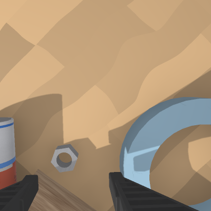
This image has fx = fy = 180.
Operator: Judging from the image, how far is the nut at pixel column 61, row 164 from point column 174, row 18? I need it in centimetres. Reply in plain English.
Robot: I'd say 15.1 centimeters.
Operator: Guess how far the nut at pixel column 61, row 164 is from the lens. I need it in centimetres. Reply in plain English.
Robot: I'd say 15.0 centimeters.
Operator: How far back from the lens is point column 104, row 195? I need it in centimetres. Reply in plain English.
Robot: Estimated at 16.0 centimeters.
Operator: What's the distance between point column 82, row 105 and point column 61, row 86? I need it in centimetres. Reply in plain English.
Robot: My estimate is 2.4 centimeters.
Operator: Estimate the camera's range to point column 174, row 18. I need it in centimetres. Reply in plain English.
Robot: About 15.1 centimeters from the camera.
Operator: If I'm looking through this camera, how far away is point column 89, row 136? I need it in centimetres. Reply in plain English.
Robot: Close to 15.5 centimeters.
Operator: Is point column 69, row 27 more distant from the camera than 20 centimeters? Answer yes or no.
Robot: no
